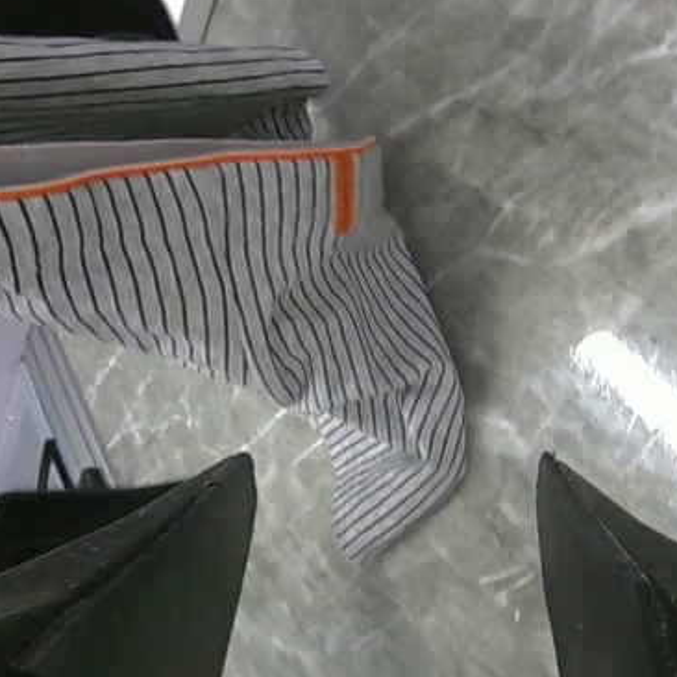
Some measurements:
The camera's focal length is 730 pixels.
Measured left/right from the fingertips, the striped cloth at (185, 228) sits 0.067 m left.
The approach depth from the fingertips to the striped cloth is about 0.098 m.
